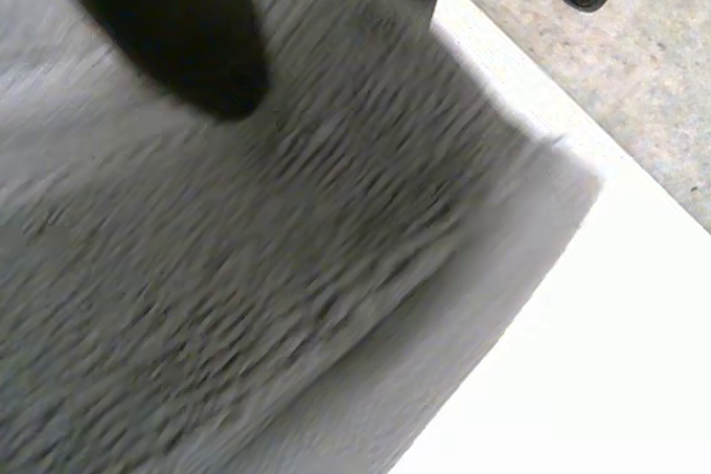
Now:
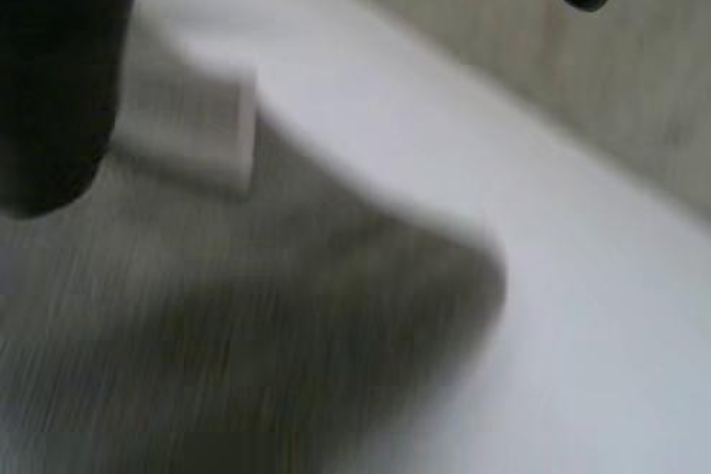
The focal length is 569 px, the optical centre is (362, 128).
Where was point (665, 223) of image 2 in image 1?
[542, 89]
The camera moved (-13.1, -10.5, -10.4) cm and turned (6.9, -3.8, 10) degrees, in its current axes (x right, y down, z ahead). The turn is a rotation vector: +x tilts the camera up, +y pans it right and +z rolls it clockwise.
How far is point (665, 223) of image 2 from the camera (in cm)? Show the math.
In image 1: (542, 89)
Lens distortion: small
With the camera's turn undone = (542, 89) rotated by (-6.9, 3.8, -10) degrees = (580, 123)
Parallax in y = 123 - 223 = -100 px
Pixels from centre = 123 - 128 = -5 px
Depth = (focal length · move down - pixels from centre · move ahead) / parallax = (569 · (-10.5) - (-5) · (-10.4)) / (-100) = (-5974.5 - 52) / (-100) = -6026.5 / (-100) = 60.3 cm
